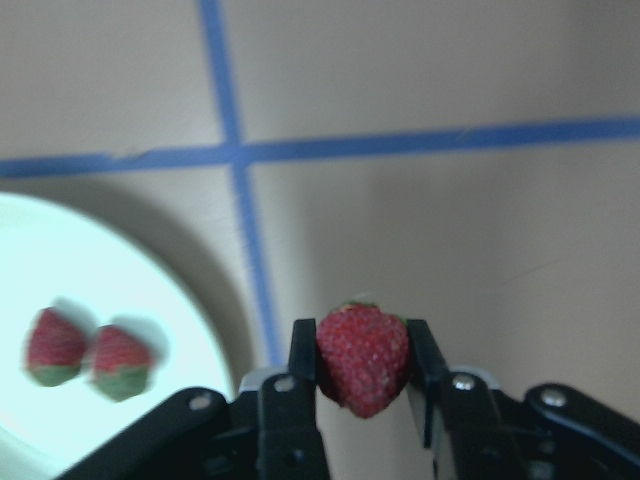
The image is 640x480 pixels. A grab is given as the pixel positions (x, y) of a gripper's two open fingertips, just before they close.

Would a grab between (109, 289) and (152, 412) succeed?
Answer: Yes

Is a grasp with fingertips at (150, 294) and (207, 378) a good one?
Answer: No

